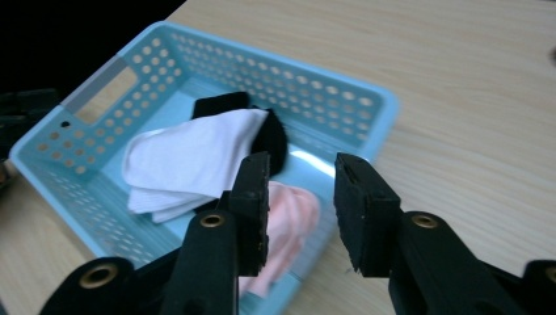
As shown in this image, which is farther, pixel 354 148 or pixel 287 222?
pixel 354 148

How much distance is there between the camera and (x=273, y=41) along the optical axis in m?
0.395

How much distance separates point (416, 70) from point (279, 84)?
0.160 metres

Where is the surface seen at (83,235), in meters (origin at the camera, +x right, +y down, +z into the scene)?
(-0.138, 0.056, 0.201)

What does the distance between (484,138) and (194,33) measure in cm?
30.3

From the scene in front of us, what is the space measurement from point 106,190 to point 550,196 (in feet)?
1.385

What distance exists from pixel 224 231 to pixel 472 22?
1.321 feet

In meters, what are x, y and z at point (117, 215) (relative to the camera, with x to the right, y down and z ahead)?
(-0.167, 0.061, 0.296)

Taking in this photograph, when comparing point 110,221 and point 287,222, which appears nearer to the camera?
point 287,222

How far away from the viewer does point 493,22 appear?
0.328 m

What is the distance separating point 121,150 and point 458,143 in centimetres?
36.9

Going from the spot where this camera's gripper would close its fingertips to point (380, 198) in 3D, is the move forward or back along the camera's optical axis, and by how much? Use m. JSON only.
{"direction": "back", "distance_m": 0.042}

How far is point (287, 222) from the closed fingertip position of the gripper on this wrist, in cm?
13.4

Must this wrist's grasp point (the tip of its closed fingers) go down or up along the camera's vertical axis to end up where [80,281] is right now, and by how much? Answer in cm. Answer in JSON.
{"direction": "down", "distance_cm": 1.7}

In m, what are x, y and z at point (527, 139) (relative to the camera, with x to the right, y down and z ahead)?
(0.223, -0.015, 0.252)

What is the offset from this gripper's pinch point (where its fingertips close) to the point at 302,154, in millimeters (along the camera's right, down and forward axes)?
(16, -9, 179)

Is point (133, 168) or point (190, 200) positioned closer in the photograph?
point (190, 200)

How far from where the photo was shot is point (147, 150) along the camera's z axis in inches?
11.52

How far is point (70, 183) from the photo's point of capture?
11.74 inches

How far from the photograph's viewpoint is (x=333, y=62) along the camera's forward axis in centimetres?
35.0

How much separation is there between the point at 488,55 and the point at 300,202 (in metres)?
0.263

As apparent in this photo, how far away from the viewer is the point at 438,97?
0.962 feet

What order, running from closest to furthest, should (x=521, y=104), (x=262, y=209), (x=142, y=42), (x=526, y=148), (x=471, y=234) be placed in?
(x=262, y=209)
(x=471, y=234)
(x=526, y=148)
(x=521, y=104)
(x=142, y=42)

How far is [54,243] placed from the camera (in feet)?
0.999

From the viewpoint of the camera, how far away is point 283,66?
0.826ft

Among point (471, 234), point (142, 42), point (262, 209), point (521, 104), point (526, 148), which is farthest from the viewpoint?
point (142, 42)

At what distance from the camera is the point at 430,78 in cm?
30.8
